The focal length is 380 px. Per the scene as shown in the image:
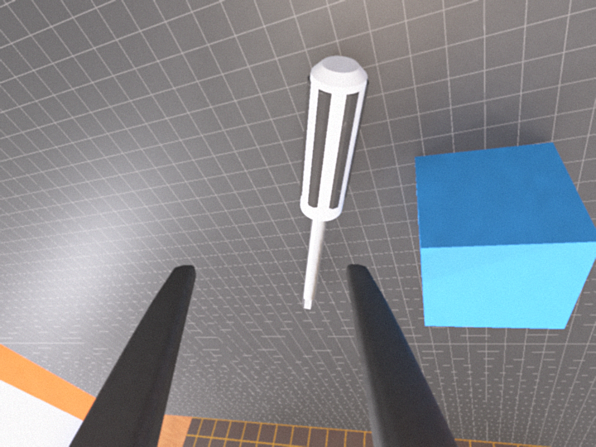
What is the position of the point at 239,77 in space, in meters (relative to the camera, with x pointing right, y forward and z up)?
(-0.021, 0.133, 0.052)

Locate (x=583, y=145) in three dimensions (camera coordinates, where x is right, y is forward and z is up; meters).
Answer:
(0.098, 0.130, 0.027)

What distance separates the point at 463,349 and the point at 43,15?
0.272 m

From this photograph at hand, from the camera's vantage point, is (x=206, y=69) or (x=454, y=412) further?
(x=454, y=412)

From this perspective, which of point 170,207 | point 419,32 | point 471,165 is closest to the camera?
point 419,32

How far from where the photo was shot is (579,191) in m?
0.143

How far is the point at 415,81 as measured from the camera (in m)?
0.124

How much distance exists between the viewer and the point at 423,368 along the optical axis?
0.895 ft

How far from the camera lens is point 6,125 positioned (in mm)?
169

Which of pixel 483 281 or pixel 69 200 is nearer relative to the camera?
pixel 483 281

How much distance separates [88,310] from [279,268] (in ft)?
0.595

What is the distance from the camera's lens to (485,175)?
128 mm

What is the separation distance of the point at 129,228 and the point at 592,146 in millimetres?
212

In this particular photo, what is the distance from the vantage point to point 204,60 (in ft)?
0.430

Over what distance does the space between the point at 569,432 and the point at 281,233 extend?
311 millimetres

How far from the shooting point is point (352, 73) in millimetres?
111

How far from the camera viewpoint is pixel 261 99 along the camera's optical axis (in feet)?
0.453
